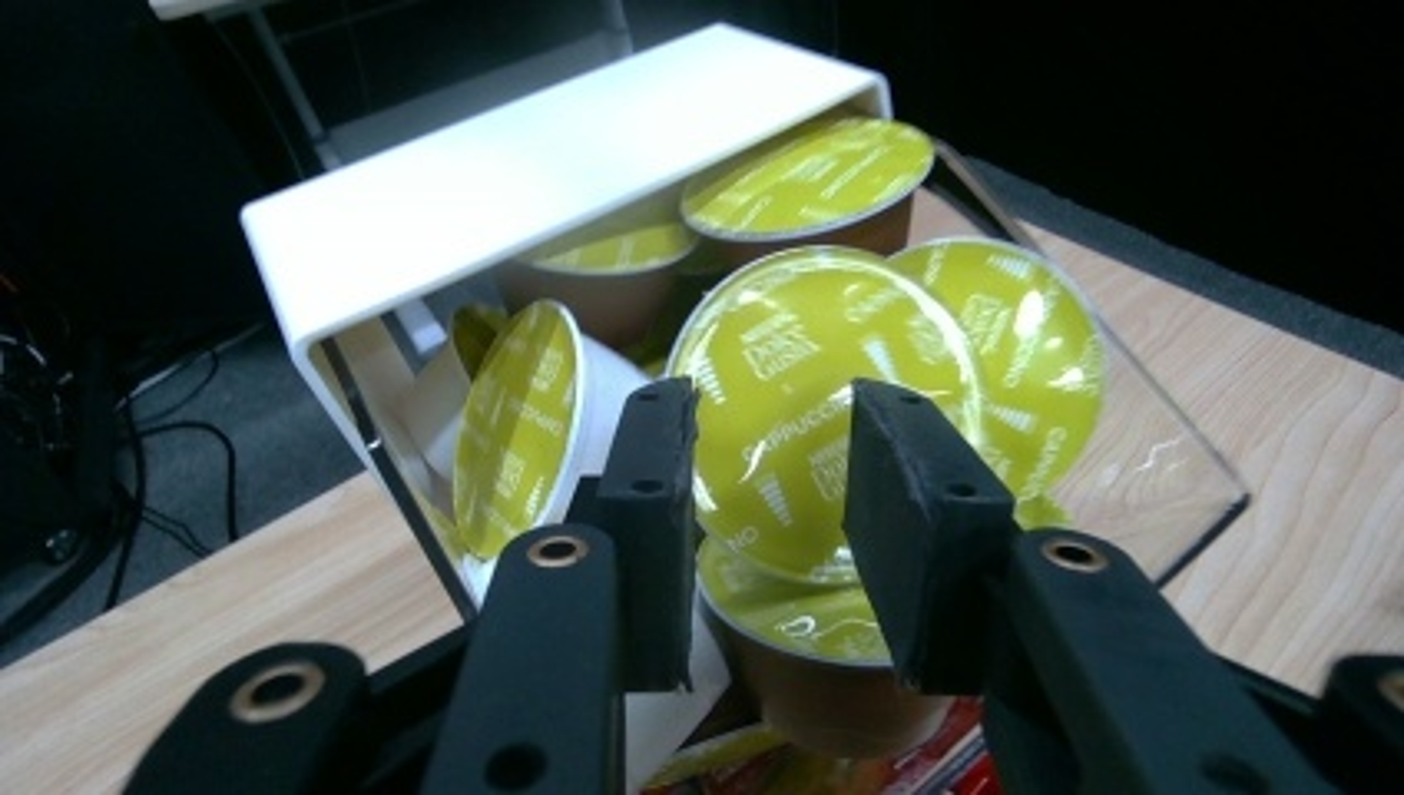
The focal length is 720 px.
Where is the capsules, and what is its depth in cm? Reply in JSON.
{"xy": [995, 332], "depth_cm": 13.3}
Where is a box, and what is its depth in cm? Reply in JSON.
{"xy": [548, 150], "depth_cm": 16.1}
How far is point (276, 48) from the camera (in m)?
1.363
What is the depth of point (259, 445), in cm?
144.3
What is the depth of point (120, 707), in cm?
35.8
